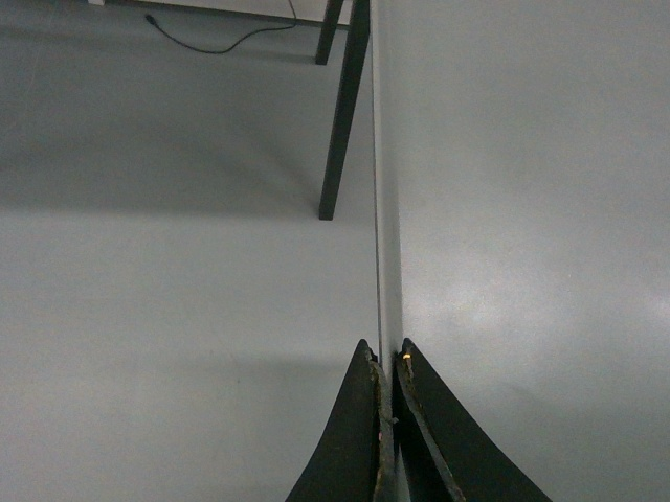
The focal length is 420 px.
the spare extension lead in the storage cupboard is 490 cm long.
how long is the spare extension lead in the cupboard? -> the spare extension lead is 490 cm long.
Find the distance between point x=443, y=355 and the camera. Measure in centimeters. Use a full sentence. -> The camera is separated from point x=443, y=355 by 10.7 cm.
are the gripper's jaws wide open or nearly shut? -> nearly shut
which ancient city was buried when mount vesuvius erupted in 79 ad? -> pompeii was buried by the eruption, along with nearby towns like herculaneum.
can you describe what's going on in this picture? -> a dark two-fingered gripper points into the scene from the bottom, over a plain, shiny pale grey surface on the right. on the left is a grey floor with soft shadows, a couple of dark legs and a thin dark cable near the top.
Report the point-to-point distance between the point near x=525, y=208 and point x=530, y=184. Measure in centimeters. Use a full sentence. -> distance from the point near x=525, y=208 to point x=530, y=184 is roughly 1.0 cm
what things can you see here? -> gripper fingers, grey surface, floor, dark legs, thin cable
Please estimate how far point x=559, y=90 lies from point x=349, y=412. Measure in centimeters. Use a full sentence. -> Point x=349, y=412 lies at a distance from point x=559, y=90 of about 13.4 cm.
